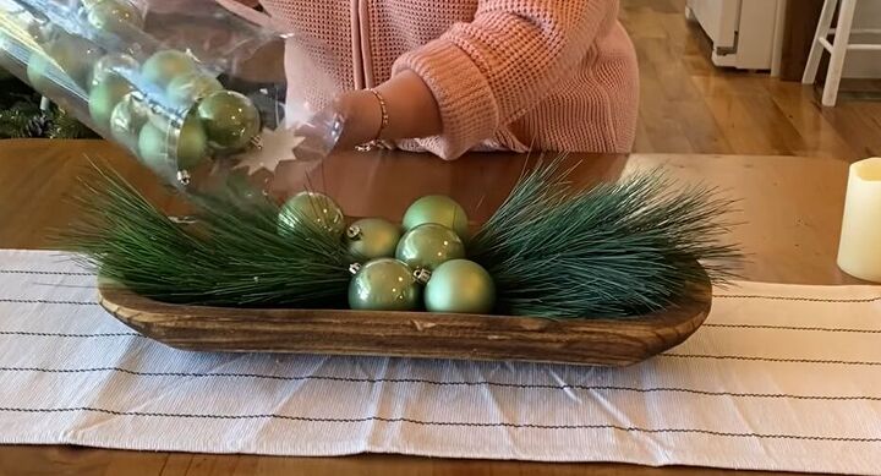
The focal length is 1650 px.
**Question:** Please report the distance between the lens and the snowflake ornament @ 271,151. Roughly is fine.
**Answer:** 139 cm

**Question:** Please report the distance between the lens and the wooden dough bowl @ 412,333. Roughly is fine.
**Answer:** 128 cm

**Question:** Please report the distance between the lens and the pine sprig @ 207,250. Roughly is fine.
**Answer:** 134 cm

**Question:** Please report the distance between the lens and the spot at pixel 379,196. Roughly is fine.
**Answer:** 166 cm

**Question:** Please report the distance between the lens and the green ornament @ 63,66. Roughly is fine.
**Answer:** 142 cm

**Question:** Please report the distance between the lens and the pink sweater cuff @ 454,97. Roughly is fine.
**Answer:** 159 cm

